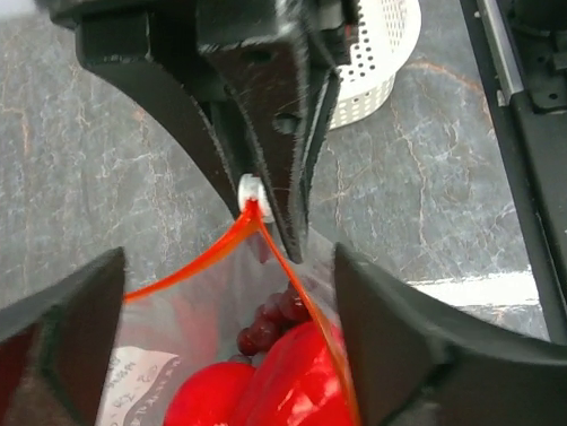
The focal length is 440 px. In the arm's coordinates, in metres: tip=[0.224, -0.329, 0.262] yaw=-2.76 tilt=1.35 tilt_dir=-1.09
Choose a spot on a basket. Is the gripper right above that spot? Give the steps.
Basket: pixel (389, 8)
Going straight down, the gripper lands at: (228, 258)
Gap right in the picture ~ 0.080 m
Gap up in the picture ~ 0.305 m
Picture right, in the arm's axes = (cos(yaw), sin(yaw)) = (cos(-2.76), sin(-2.76)) = (-0.928, -0.372)
Picture up, in the arm's axes = (-sin(yaw), cos(yaw)) = (0.372, -0.928)
Move = gap right * picture right + gap up * picture up = 0.080 * (-0.928, -0.372) + 0.305 * (0.372, -0.928) = (0.039, -0.313) m
Goal = tip + move = (0.224, -0.329) + (0.039, -0.313) = (0.263, -0.642) m
Length of the move = sqrt(0.039**2 + (-0.313)**2) = 0.315 m
Lined up (within 0.02 m)? 0.315 >= 0.02, so no
